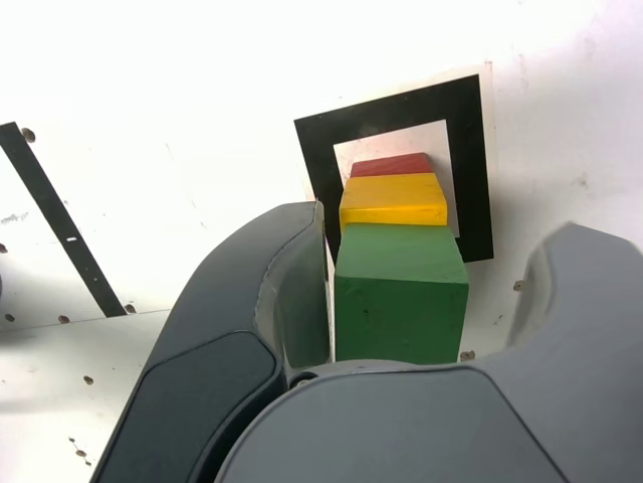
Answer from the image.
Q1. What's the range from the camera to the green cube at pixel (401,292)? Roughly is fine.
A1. Roughly 12 cm

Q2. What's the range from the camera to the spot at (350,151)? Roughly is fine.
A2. Roughly 22 cm

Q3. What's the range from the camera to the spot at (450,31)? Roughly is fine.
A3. Roughly 19 cm

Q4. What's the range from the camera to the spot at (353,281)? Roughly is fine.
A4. Roughly 12 cm

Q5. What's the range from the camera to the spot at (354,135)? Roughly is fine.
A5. Roughly 22 cm

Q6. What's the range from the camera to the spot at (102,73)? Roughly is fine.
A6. Roughly 22 cm

